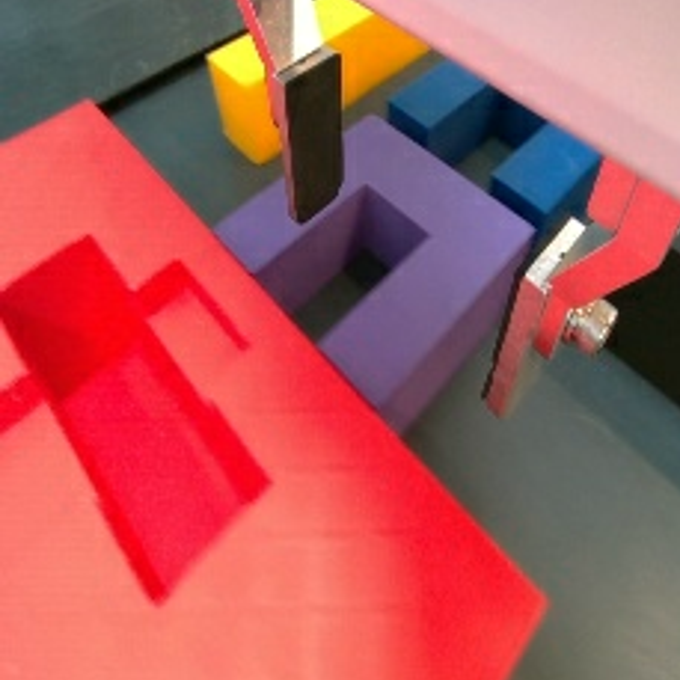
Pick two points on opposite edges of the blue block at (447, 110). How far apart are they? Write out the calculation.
Actual size ~ 5.3 cm
Endpoints: (410, 84), (485, 137)
Size in pixels = sqrt((485 - 410)**2 + (137 - 84)**2) = 92 px
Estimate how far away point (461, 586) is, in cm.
10.7
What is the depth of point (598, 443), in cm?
18.6
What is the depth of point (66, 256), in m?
0.160
